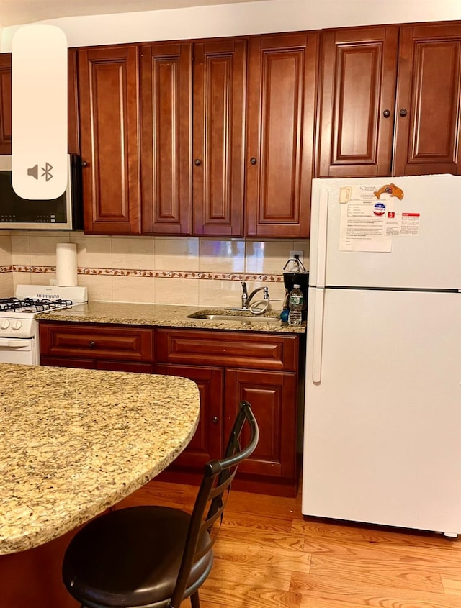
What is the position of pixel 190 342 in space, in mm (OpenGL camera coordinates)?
(-213, -203, -2414)

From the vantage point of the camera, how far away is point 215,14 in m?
2.67

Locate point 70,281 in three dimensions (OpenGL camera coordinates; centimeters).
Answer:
(-107, 15, -302)

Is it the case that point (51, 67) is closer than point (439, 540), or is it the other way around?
point (51, 67)

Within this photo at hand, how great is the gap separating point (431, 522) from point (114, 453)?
70.2 inches

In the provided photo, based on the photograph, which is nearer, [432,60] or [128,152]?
[432,60]

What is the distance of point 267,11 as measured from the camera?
260cm

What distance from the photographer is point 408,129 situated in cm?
228

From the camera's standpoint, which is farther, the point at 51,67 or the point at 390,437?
the point at 390,437

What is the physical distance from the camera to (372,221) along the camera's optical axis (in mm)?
1967

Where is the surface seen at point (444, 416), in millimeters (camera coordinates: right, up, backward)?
(947, -500, -2004)

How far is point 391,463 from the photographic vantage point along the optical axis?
207 cm

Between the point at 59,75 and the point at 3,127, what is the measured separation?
235cm

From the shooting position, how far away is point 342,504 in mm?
2143

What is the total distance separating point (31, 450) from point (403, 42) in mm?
2416

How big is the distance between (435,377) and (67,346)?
1910 millimetres

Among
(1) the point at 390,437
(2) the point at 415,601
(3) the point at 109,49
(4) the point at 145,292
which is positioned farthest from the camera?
(4) the point at 145,292

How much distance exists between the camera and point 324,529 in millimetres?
2162

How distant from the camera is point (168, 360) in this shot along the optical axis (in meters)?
2.45

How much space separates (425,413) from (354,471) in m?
0.43

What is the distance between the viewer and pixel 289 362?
7.57 ft

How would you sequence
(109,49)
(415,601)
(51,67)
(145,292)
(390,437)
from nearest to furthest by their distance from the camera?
1. (51,67)
2. (415,601)
3. (390,437)
4. (109,49)
5. (145,292)

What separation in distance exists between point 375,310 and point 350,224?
15.5 inches
